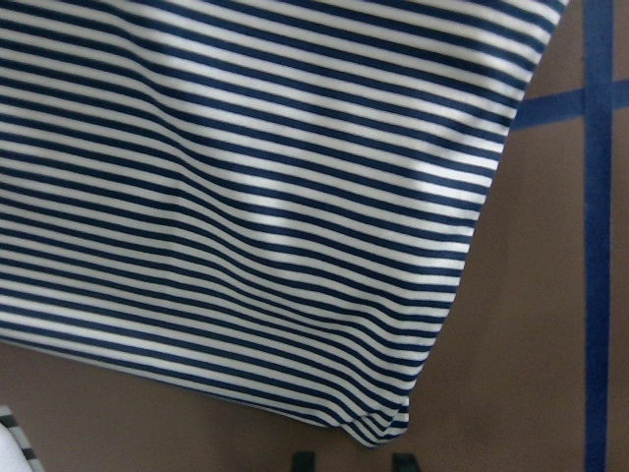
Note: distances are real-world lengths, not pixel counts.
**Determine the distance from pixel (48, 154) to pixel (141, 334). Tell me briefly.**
Approximately 8.1 cm.

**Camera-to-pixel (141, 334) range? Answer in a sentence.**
It's about 19.5 cm away.

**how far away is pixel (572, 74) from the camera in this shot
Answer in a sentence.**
The camera is 15.7 cm from pixel (572, 74).

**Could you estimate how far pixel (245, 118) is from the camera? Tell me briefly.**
15.7 cm.

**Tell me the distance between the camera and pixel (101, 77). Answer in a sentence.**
That's 15.9 cm.

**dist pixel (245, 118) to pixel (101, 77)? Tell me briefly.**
Just about 5.3 cm.

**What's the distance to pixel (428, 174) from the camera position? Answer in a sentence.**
It's 16.1 cm away.

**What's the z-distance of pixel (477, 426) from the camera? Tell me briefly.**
20.6 cm.

